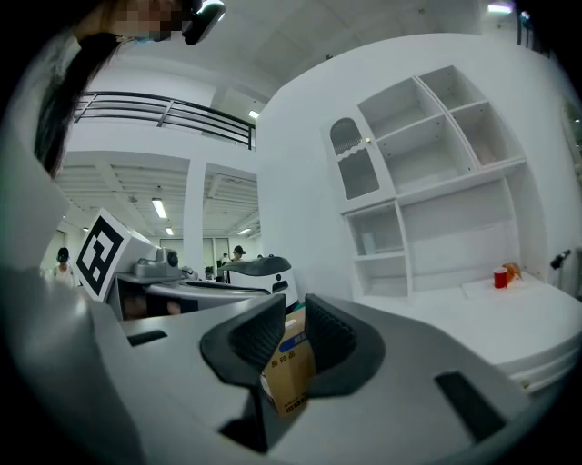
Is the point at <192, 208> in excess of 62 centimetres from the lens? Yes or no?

Yes

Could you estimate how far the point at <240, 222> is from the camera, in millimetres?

4429 millimetres

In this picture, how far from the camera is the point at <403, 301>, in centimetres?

51 centimetres

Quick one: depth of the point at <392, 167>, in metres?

0.71 metres

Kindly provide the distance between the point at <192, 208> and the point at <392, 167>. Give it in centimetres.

189 centimetres

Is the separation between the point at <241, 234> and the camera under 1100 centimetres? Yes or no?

Yes

